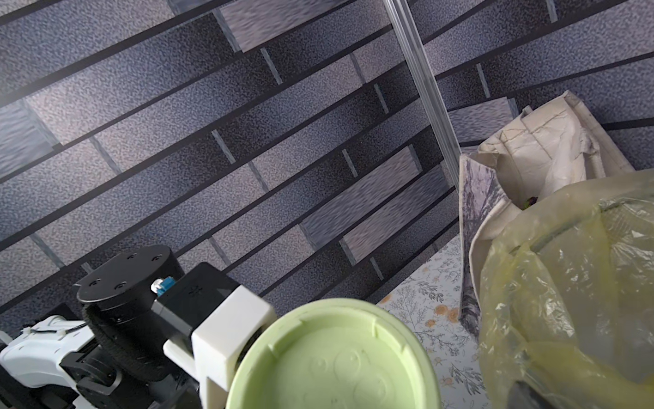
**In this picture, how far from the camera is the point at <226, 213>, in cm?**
approximately 68.8 centimeters

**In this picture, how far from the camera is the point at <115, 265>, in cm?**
approximately 22.4 centimeters

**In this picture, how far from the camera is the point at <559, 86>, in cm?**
approximately 55.1 centimeters

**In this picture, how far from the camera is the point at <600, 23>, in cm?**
approximately 45.8 centimeters

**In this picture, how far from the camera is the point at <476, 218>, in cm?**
approximately 50.6 centimeters

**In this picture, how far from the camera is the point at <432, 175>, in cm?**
approximately 87.1 centimeters

